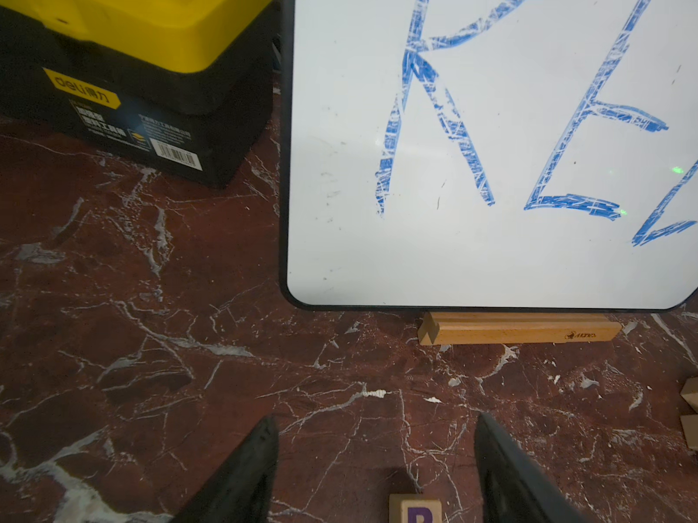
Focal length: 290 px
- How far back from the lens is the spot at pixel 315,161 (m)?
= 0.165
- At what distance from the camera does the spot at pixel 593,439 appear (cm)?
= 26.5
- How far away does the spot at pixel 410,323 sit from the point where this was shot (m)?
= 0.288
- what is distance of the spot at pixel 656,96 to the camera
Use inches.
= 6.4
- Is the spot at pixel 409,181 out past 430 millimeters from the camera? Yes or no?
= no
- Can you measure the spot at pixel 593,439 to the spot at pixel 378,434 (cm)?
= 21.6
